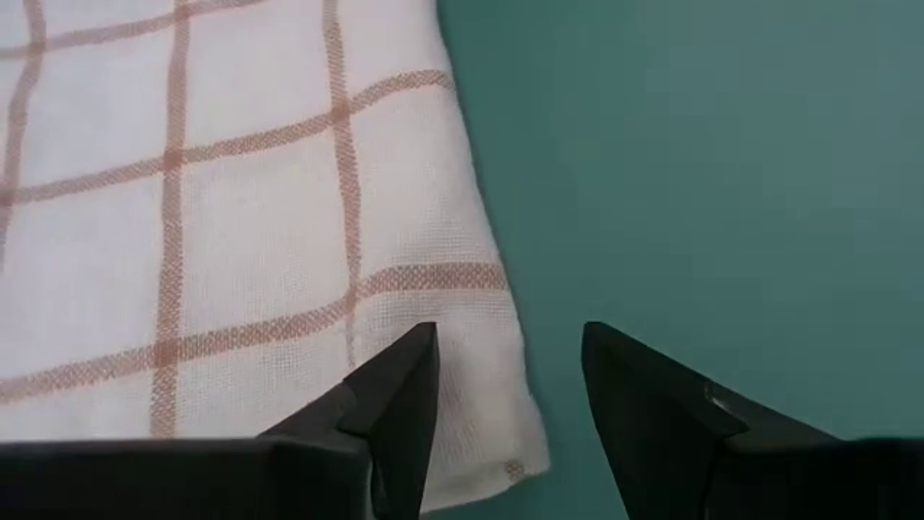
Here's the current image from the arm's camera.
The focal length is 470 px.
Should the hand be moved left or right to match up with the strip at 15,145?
left
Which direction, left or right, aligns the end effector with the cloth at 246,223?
left
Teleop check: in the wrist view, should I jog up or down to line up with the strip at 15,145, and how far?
up 4.0 cm
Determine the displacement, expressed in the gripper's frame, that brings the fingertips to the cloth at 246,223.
left 7.5 cm, up 2.0 cm, forward 3.6 cm
